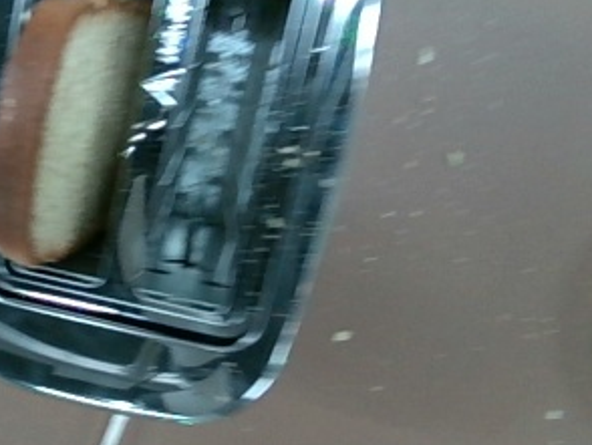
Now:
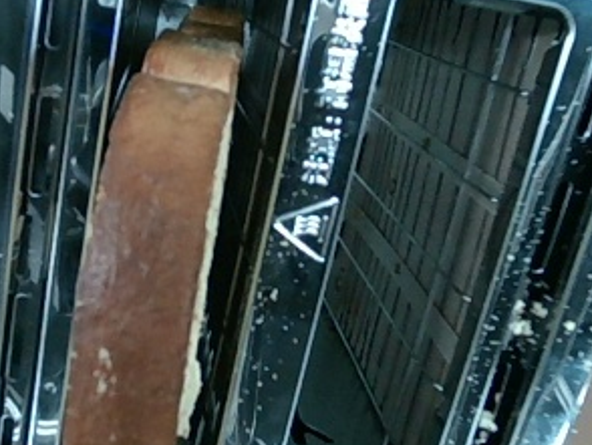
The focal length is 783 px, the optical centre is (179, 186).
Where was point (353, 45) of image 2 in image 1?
out of view
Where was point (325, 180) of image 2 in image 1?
[173, 60]
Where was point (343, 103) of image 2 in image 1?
[183, 18]
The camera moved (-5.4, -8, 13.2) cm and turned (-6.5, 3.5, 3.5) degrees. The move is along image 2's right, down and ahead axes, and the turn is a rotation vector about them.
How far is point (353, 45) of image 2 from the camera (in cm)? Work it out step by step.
In image 1: out of view, so can't triangulate
Depth by eye ~ 15.2 cm
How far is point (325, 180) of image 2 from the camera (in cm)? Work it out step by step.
In image 1: (173, 60)
Lens distortion: small
With the camera's turn undone = (173, 60) rotated by (6.5, -3.5, -3.5) degrees = (114, -32)
Disparity in y = -32 - 180 = -212 px
Pixels from centre = -32 - 186 = -218 px
Depth = (focal length * move down - pixels from centre * move ahead) / disparity = (783 * (-8) - (-218) * 13.2) / (-212) = (-6264 - (-2877.6)) / (-212) = -3386.4 / (-212) = 16.0 cm
